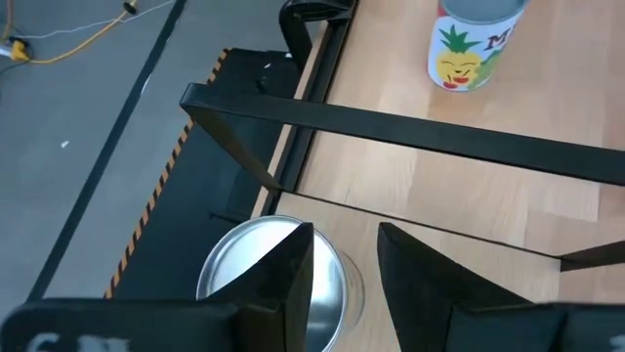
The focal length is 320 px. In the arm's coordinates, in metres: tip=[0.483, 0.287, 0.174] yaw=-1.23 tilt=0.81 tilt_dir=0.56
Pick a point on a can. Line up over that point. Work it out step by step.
Can: at (476, 22)
Where the gripper would land: (370, 279)
Offset right in the image ≈ 0.092 m
Offset up in the image ≈ 0.170 m
Image right, in the arm's axes = (cos(yaw), sin(yaw)) = (cos(-1.23), sin(-1.23)) = (0.334, -0.942)
Image up, in the arm's axes = (-sin(yaw), cos(yaw)) = (0.942, 0.334)
Move = offset right * image right + offset up * image up = 0.092 * (0.334, -0.942) + 0.170 * (0.942, 0.334) = (0.191, -0.030) m
Goal = tip + move = (0.483, 0.287) + (0.191, -0.030) = (0.674, 0.257) m
Length of the move = sqrt(0.191^2 + (-0.030)^2) = 0.193 m
Already lined up (within 0.02 m)? 0.193 >= 0.02, so no
